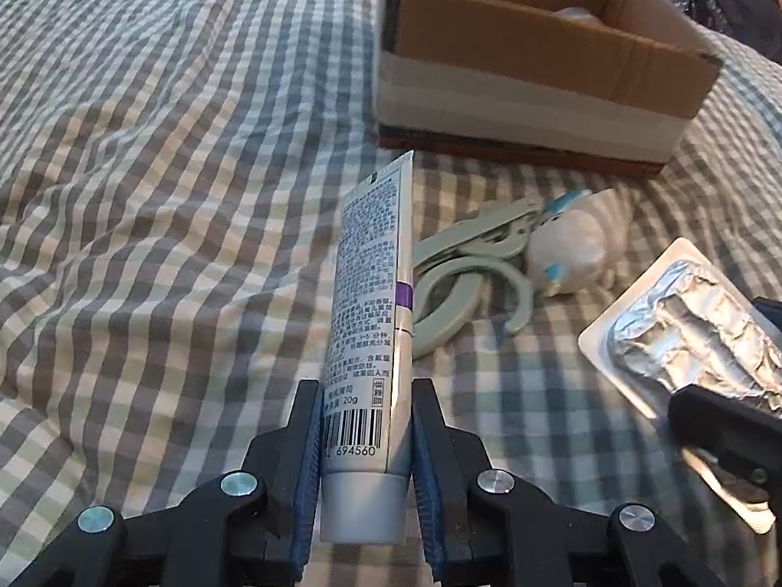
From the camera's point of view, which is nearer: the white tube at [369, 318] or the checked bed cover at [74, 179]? the white tube
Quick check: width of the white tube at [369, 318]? 2.1 cm
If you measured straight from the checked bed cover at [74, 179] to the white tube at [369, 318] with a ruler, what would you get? 22.7 cm
